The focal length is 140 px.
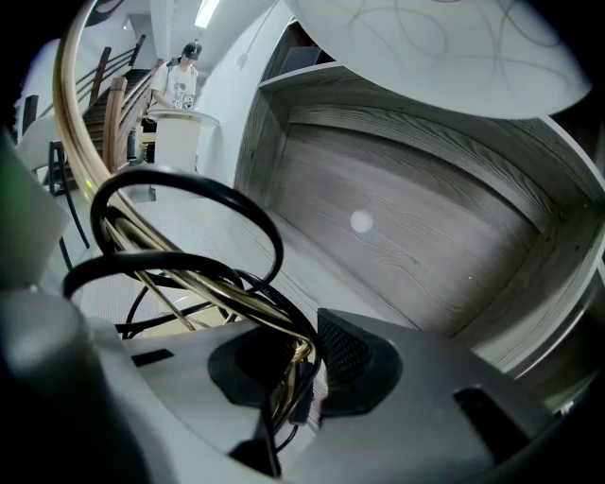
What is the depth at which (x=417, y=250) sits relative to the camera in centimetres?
21.9

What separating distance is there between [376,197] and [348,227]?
8.8 cm

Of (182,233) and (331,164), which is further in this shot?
(331,164)

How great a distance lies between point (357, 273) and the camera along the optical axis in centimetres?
30.6

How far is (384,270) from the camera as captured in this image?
0.266 meters

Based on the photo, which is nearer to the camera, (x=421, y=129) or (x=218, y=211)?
(x=421, y=129)

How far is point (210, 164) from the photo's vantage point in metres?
1.114

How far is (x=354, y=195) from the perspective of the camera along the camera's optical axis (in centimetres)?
28.7

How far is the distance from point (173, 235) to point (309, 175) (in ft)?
1.097

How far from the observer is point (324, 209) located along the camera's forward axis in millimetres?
342

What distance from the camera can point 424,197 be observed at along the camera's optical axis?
0.198m

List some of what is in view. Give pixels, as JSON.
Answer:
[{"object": "shade", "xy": [444, 48]}]

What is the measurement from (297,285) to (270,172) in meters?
0.347

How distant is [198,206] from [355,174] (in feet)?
1.313

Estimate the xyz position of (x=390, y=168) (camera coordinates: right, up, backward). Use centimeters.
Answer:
(15.5, 13.3, -22.7)

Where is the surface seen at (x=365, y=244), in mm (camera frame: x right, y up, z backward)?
(122, -8, -288)

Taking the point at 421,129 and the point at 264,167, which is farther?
the point at 264,167

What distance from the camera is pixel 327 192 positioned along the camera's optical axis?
0.329m
